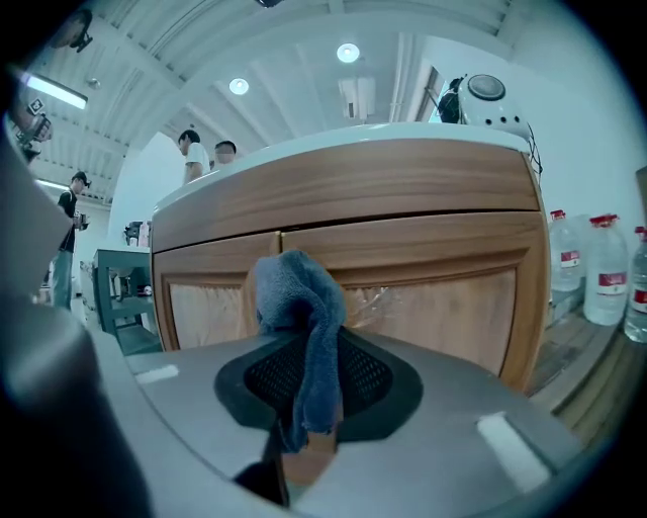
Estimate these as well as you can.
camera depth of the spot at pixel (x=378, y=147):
4.5 in
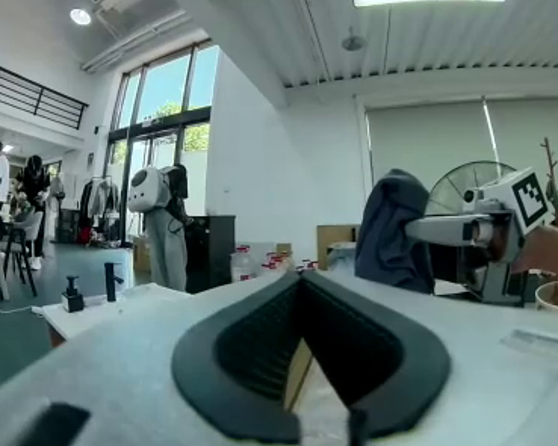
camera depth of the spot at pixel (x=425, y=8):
47.2 in
